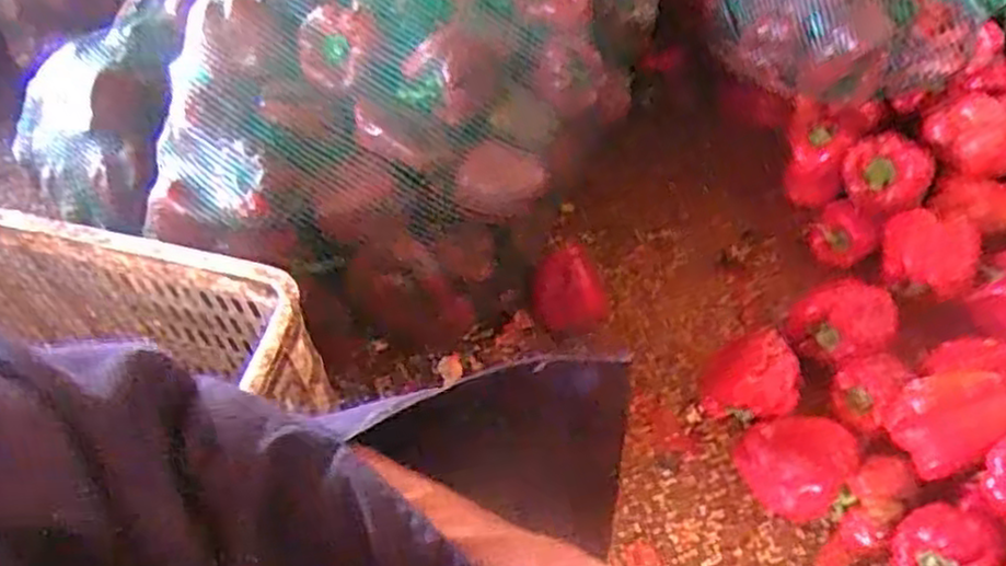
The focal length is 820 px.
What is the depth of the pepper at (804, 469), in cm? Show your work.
Opposite edges: (733, 462), (861, 462)
Physical size ≈ 13.0 cm
Size in the image = 861 − 733 = 128 px
Depth = focal length × physical size / size in the image = 820 × 13.0 / 128 = 83.3 cm
